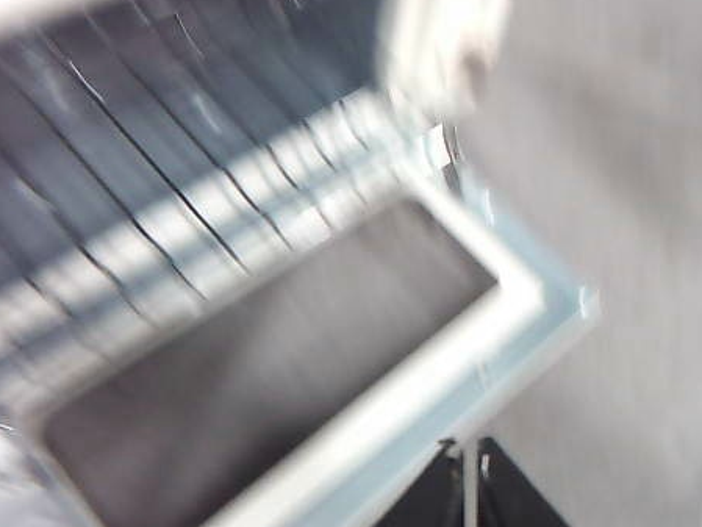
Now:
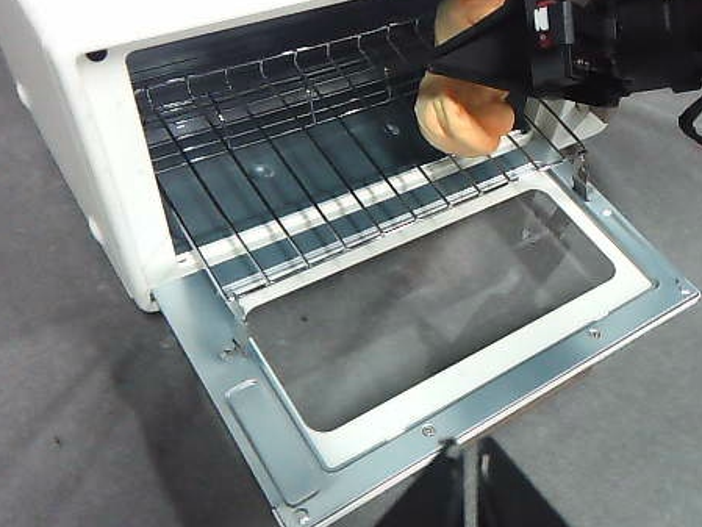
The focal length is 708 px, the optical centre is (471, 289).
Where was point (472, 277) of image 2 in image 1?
[337, 309]
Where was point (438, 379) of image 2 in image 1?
[293, 469]
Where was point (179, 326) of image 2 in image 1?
out of view
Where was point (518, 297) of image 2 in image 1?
[394, 327]
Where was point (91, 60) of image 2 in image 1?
out of view
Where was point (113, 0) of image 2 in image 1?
out of view
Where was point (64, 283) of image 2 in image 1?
out of view
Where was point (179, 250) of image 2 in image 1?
out of view
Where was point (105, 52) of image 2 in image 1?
out of view
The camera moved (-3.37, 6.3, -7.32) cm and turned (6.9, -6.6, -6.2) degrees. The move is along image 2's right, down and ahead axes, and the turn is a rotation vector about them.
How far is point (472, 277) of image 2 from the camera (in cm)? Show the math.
In image 1: (337, 309)
Lens distortion: small
Without the rotation = (337, 309) rotated by (-6.9, 6.6, 6.2) degrees = (413, 384)
Disparity in y = 384 - 277 = 107 px
Pixels from centre = 384 - 289 = 95 px
Depth = (focal length × move down - pixels from centre × move ahead) / disparity = (708 × 6.3 - 95 × (-7.32)) / 107 = (4460.4 - (-695.4)) / 107 = 5155.8 / 107 = 48.2 cm
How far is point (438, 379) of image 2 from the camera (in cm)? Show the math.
In image 1: (293, 469)
Lens distortion: small
Without the rotation = (293, 469) rotated by (-6.9, 6.6, 6.2) degrees = (350, 541)
Disparity in y = 541 - 379 = 162 px
Pixels from centre = 541 - 289 = 252 px
Depth = (focal length × move down - pixels from centre × move ahead) / disparity = (708 × 6.3 - 252 × (-7.32)) / 162 = (4460.4 - (-1844.64)) / 162 = 6305.04 / 162 = 38.9 cm
